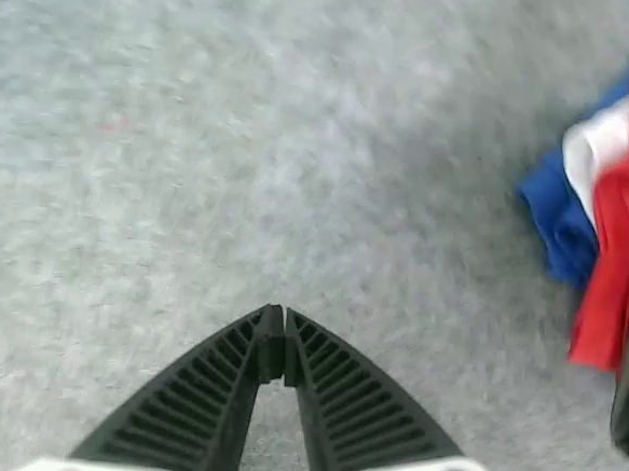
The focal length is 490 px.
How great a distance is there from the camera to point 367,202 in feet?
0.737

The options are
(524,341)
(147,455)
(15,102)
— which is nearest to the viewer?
(147,455)

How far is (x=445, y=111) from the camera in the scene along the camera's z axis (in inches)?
8.74

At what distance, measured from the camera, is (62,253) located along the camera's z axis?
0.710ft

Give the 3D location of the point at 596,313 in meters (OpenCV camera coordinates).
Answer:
(0.120, 0.033, 0.208)

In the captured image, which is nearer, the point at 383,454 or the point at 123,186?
the point at 383,454

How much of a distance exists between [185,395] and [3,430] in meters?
0.182

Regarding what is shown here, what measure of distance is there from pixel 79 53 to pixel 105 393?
15.2 centimetres

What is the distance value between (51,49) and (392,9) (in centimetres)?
14.6

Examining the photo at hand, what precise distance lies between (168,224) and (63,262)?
4.9cm

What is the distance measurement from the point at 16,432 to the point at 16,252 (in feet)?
0.277

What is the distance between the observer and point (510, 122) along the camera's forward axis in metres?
0.225

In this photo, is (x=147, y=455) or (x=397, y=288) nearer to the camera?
(x=147, y=455)

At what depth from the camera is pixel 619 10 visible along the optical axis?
0.224 metres

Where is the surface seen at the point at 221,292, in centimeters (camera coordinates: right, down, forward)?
(-4.3, 2.6, 22.3)

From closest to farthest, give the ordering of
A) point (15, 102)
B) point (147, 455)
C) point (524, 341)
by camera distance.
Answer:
point (147, 455) < point (15, 102) < point (524, 341)

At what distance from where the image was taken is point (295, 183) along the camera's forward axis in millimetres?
221

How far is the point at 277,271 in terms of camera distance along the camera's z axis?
0.737 ft

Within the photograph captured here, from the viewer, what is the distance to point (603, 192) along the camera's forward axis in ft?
0.642

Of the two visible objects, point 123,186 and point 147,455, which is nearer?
point 147,455

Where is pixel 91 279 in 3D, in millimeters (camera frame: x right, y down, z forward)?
(-100, 20, 219)

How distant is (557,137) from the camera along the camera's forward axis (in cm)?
22.8

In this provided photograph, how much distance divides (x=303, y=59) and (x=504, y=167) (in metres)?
0.105
